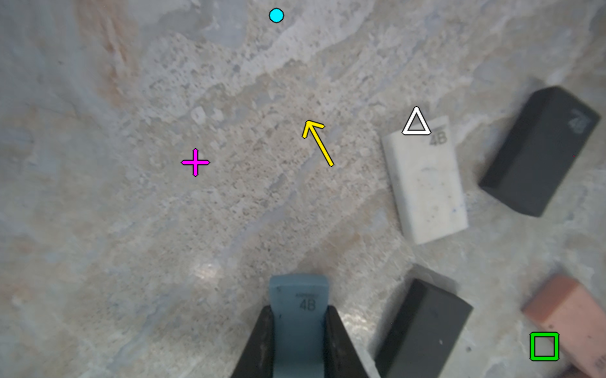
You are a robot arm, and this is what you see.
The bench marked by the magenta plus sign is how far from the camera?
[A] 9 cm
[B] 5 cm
A
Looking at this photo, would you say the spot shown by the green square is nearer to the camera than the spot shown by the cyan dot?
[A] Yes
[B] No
B
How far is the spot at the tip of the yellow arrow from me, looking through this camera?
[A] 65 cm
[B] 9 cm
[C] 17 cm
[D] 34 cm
B
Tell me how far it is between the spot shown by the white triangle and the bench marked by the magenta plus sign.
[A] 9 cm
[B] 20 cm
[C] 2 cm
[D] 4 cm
A
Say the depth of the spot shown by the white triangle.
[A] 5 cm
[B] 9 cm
B
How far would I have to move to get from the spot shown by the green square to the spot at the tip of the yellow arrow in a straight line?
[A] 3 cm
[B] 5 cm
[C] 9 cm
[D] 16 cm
D
